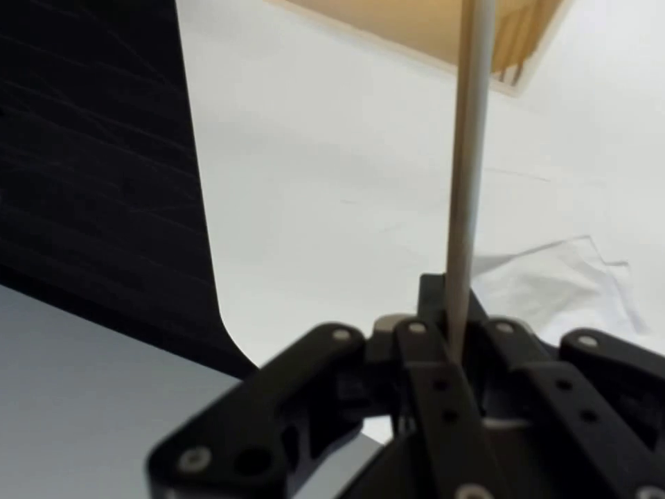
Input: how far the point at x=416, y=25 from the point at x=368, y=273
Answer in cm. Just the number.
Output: 23.6
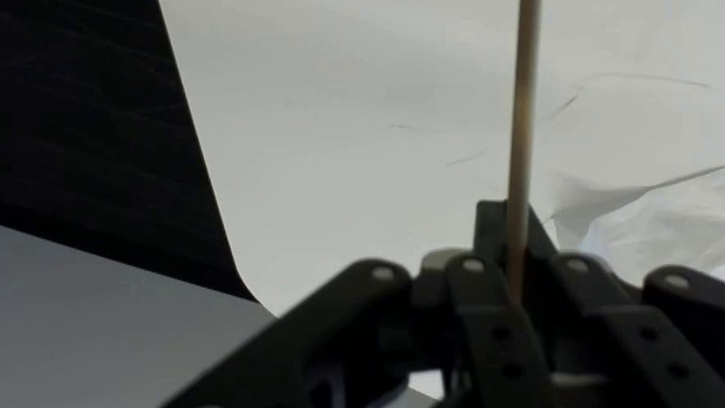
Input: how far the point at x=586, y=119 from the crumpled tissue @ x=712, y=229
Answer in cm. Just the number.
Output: 8.9
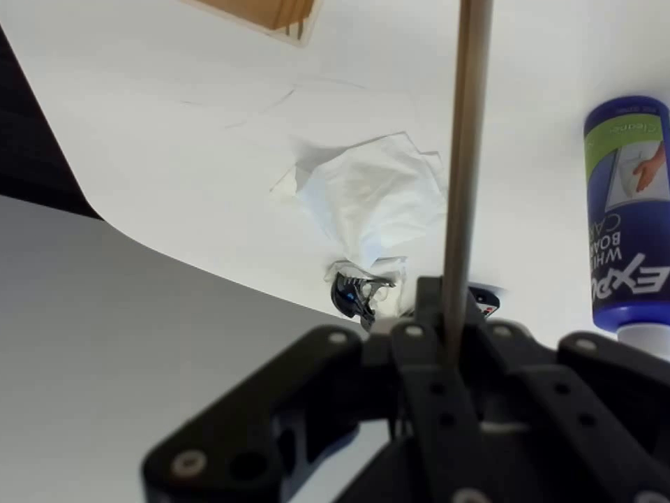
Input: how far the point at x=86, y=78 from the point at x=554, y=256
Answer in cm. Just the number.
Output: 44.9
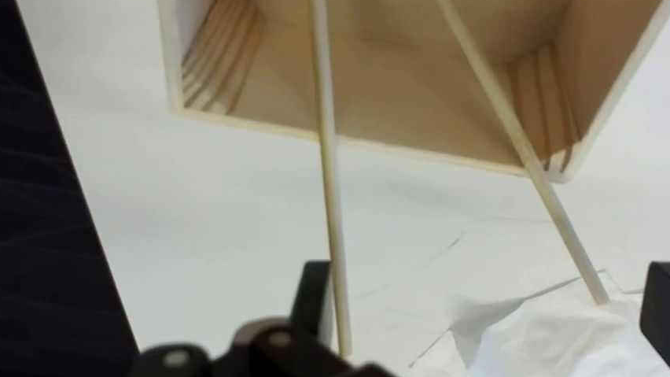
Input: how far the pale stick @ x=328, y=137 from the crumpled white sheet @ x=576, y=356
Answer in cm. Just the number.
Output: 24.9
